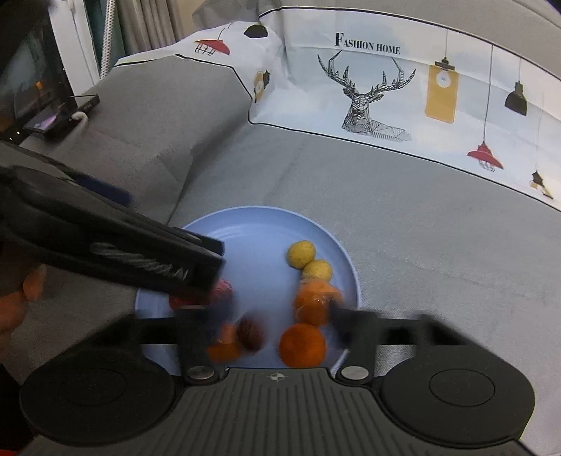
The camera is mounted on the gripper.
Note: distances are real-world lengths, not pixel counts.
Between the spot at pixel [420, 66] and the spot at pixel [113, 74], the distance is fifty-four centimetres.
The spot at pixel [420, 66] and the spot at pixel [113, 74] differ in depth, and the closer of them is the spot at pixel [113, 74].
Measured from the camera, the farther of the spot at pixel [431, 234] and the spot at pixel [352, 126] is the spot at pixel [352, 126].
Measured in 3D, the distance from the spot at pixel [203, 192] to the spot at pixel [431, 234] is twenty-nine centimetres.
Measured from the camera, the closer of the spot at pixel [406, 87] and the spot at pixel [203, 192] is the spot at pixel [203, 192].
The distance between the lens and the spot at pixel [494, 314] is twenty centimetres.
